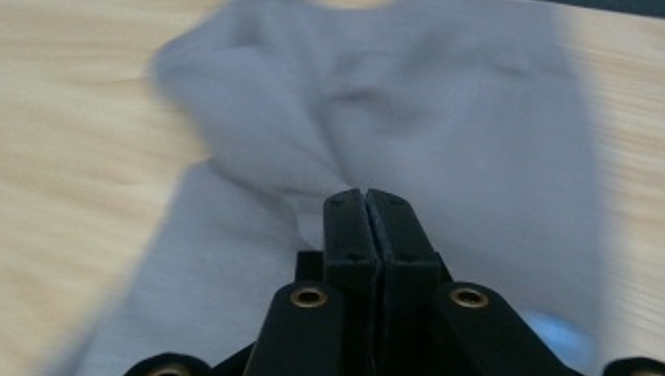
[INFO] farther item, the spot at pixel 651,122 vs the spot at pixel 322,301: the spot at pixel 651,122
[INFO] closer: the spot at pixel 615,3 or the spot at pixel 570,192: the spot at pixel 570,192
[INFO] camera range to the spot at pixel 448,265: 18 centimetres
